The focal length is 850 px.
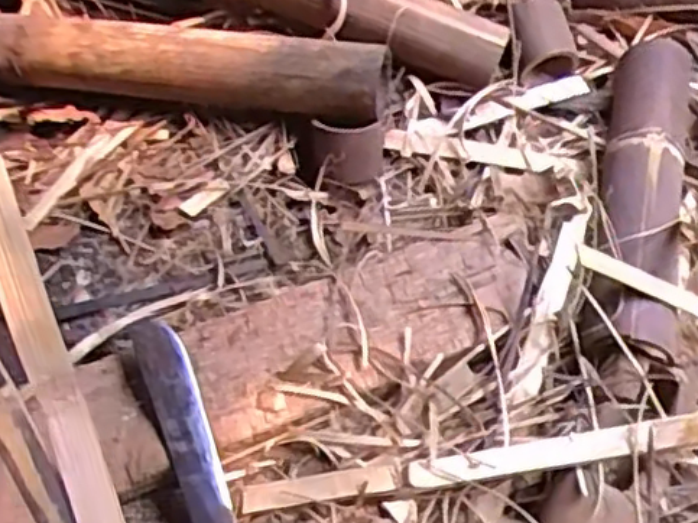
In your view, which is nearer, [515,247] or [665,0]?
[515,247]

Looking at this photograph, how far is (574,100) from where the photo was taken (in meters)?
0.949

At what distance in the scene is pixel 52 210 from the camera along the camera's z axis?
928mm

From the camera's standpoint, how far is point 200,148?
0.945 m

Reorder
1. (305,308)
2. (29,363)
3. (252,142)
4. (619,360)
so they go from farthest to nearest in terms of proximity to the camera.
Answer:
(252,142) → (305,308) → (619,360) → (29,363)

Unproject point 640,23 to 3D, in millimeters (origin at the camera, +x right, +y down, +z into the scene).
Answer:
(335, -273, 973)

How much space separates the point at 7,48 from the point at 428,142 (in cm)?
51.5

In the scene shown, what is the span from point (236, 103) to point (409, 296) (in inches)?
12.13

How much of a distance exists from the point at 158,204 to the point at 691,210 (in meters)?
0.541

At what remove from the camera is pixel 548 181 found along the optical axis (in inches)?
34.43

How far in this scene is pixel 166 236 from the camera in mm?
893

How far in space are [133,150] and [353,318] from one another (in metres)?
0.360

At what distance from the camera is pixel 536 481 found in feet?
2.417

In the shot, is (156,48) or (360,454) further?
(156,48)

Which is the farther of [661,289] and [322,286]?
[322,286]

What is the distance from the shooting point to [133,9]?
43.04 inches

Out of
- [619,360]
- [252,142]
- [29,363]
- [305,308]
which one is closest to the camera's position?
[29,363]

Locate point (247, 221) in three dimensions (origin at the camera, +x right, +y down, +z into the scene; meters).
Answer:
(-0.107, -0.042, 0.903)

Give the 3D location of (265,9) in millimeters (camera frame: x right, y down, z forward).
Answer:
(-99, -298, 1020)

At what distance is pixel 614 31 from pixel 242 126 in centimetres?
44.5

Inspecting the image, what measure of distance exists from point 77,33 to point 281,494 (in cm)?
58.1

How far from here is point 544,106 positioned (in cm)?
95.4

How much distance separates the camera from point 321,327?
0.771 metres
